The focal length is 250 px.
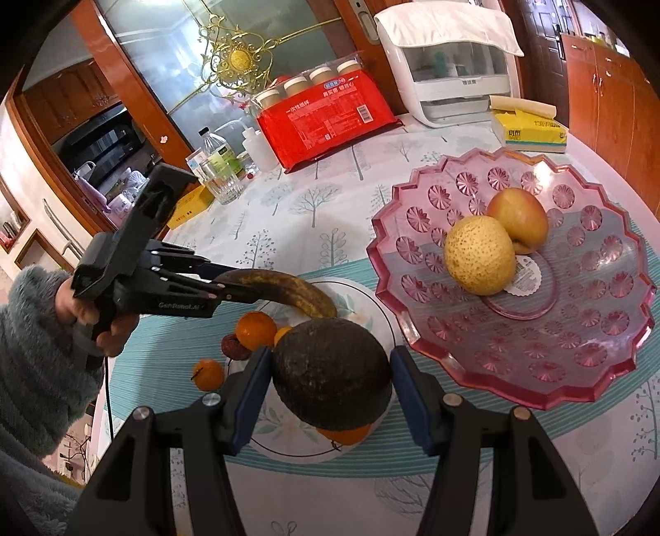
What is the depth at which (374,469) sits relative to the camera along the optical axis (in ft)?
0.519

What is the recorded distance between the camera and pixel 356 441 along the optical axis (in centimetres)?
15.8

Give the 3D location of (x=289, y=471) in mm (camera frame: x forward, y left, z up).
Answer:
(178, 37, -167)

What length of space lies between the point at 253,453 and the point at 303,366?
0.178 m

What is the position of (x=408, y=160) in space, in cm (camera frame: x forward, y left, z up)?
(39.1, -13.7, 21.7)

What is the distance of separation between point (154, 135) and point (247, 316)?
2.653 feet

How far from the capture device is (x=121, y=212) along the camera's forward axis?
1.107 m

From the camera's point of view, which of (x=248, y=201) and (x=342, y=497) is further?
(x=248, y=201)

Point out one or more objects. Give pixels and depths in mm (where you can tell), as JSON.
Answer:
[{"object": "white appliance", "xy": [449, 83], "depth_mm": 330}, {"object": "red pack", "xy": [325, 120], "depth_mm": 460}, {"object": "yellow box", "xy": [532, 132]}]

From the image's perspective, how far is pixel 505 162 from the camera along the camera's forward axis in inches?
8.59

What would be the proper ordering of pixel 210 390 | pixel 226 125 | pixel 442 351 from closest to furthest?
pixel 442 351 < pixel 210 390 < pixel 226 125

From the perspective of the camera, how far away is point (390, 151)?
431 millimetres

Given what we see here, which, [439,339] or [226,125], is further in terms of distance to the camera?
[226,125]

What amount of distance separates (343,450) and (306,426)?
4.2 cm

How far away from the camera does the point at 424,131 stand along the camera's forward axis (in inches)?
17.37

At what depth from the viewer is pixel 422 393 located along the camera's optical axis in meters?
0.079

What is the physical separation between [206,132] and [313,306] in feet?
2.058

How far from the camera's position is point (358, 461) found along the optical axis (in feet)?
0.545
